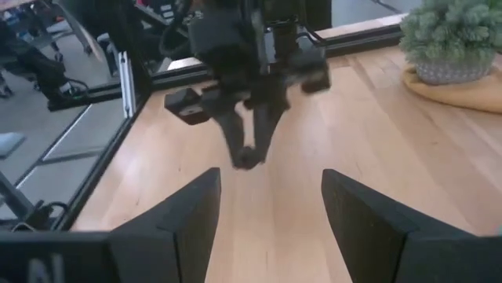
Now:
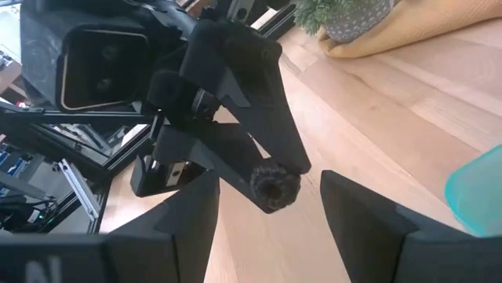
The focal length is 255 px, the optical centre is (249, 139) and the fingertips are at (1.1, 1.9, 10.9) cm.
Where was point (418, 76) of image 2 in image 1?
[483, 138]
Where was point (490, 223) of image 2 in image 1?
out of view
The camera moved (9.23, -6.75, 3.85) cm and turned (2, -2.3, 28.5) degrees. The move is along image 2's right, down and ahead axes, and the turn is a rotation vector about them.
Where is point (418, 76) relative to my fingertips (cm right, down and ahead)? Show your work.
Same point in image 1: (483, 138)
Lens distortion: small
With the camera's turn undone = (483, 138) rotated by (-2, 2.3, -28.5) degrees = (472, 29)
Shift in x = 472 - 418 = 54 px
Pixels from centre = 472 - 249 = 223 px
Depth = (focal length * move right - pixels from centre * move ahead) / shift = (255 * 9.23 - 223 * 3.85) / 54 = (2353.65 - 858.55) / 54 = 1495.1 / 54 = 27.7 cm
Right of the camera ≈ 18.7 cm
Down from the camera ≈ -6.9 cm
From the fingertips = (right, down, depth) - fingertips = (18.7, -6.9, 27.7) - (1.1, 1.9, 10.9) = (17.6, -8.8, 16.8) cm
Would the fingertips close on that exact spot? no
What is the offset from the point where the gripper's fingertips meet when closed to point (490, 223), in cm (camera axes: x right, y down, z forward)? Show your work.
Same point in image 1: out of view, so can't triangulate
Estimated depth ≈ 12.9 cm
Right of the camera ≈ 12.4 cm
Down from the camera ≈ 4.3 cm
From the fingertips = (right, down, depth) - fingertips = (12.4, 4.3, 12.9) - (1.1, 1.9, 10.9) = (11.3, 2.4, 2.0) cm
Would the fingertips close on that exact spot? no
